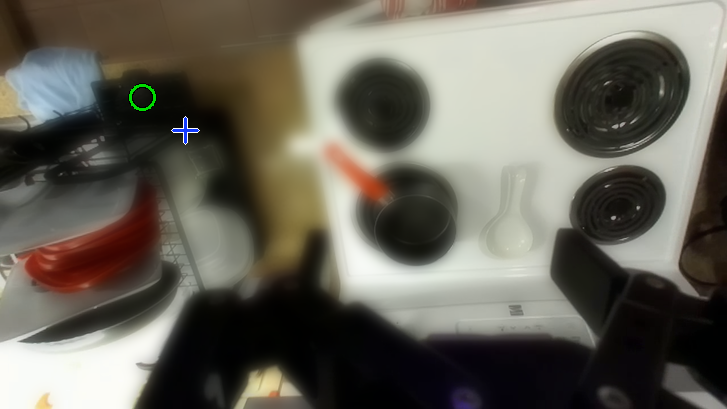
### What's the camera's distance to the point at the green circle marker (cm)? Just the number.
81.6

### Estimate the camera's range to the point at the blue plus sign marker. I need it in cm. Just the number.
77.5

